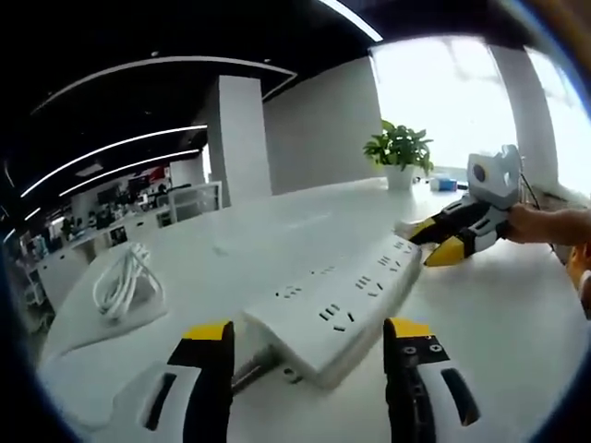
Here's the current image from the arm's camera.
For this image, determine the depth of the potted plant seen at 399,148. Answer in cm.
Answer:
78.4 centimetres
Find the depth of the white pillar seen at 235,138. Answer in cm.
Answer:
236.8 centimetres
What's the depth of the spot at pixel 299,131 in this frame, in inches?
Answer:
116.0 inches
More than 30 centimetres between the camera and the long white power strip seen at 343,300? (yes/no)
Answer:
No
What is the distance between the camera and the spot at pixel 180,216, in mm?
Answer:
1230 millimetres
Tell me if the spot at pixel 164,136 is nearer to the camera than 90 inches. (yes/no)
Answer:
No
